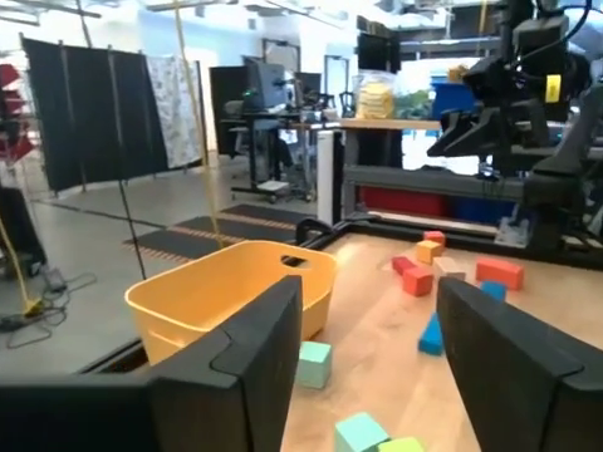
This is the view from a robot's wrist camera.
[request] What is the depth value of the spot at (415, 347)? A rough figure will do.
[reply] 0.44m
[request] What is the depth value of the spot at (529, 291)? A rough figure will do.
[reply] 0.55m
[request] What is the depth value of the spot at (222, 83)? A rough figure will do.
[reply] 5.08m
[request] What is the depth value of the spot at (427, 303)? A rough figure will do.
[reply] 0.53m
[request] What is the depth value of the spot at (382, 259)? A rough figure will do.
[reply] 0.69m
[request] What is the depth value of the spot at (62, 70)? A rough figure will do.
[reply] 5.05m
